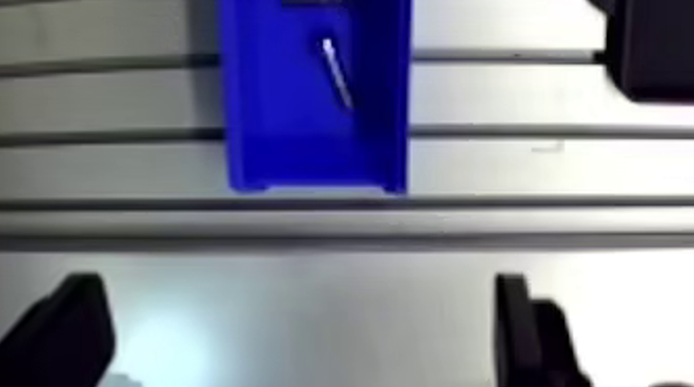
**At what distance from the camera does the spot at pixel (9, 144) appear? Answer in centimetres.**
Approximately 53.8 cm.

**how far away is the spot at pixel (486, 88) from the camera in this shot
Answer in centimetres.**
Looks like 49.5 cm.

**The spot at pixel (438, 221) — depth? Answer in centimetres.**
Depth: 53.6 cm.

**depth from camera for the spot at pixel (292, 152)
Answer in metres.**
Looks like 0.502 m.

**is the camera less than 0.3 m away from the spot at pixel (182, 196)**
no

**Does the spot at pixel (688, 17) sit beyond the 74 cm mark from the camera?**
no

